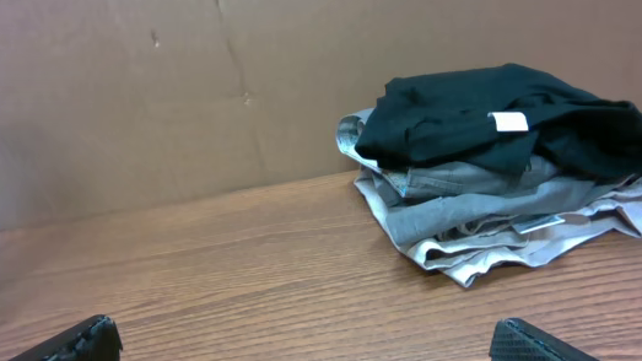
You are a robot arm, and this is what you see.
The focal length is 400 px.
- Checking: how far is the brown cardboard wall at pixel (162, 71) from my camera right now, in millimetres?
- around 570mm
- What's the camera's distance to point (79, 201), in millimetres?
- around 655mm
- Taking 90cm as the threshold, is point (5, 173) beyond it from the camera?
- no
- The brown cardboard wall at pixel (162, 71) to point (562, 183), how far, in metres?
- around 0.516m
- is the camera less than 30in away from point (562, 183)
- yes
